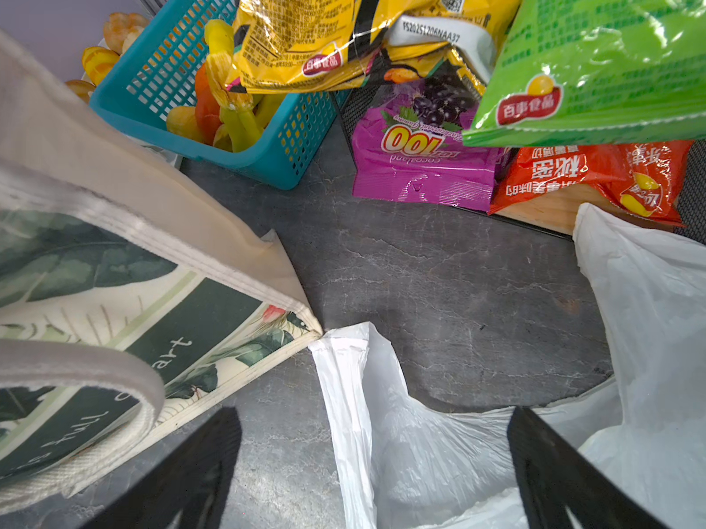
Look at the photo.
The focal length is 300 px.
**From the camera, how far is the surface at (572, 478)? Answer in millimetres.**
Approximately 64 millimetres

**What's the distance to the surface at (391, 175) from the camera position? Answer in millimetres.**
Approximately 265 millimetres

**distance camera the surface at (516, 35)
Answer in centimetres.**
Approximately 10.2 centimetres

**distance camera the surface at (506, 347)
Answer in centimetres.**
Approximately 25.5 centimetres

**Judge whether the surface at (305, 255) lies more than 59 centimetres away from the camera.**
No

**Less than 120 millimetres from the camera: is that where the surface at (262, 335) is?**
No

